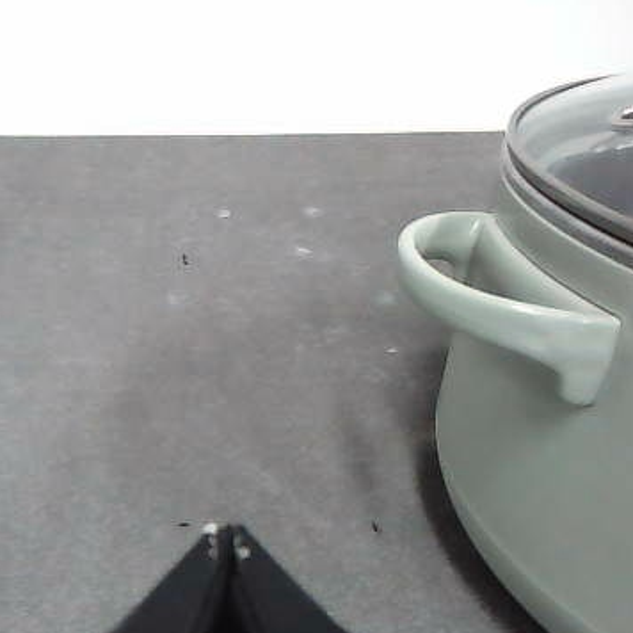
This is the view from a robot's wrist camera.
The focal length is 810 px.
Current distance from fingertips to the pot located at x=610, y=411 in cm?
11.8 cm

